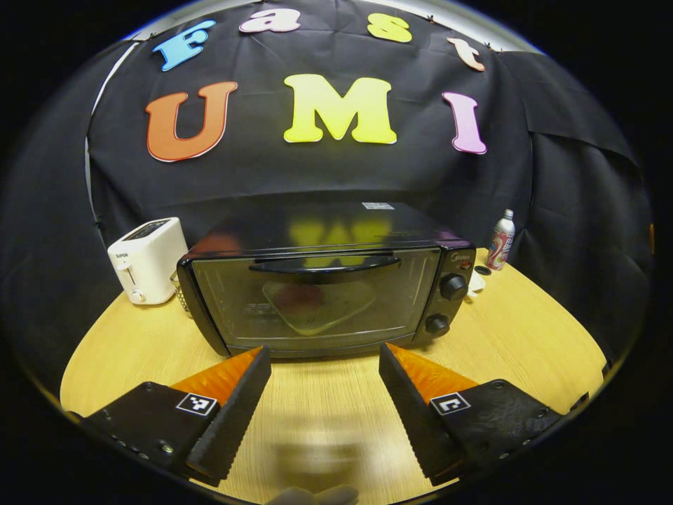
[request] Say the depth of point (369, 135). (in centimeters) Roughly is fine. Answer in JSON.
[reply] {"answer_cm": 54}
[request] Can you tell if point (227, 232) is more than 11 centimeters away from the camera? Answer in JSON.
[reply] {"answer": true}
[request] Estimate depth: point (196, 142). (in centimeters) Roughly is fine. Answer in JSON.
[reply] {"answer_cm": 45}
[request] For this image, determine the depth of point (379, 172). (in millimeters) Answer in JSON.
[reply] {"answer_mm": 583}
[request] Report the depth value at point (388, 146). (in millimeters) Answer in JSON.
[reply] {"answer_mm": 562}
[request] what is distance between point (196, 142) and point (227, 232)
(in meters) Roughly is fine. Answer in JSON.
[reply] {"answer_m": 0.45}
